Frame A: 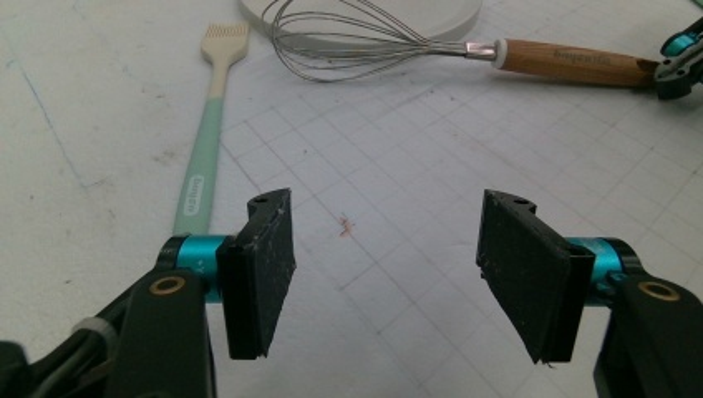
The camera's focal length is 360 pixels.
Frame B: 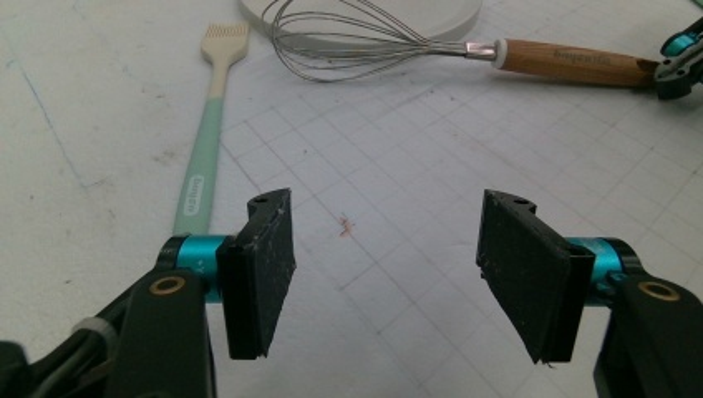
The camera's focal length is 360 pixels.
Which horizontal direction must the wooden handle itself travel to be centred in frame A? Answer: left
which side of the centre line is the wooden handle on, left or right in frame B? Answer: right
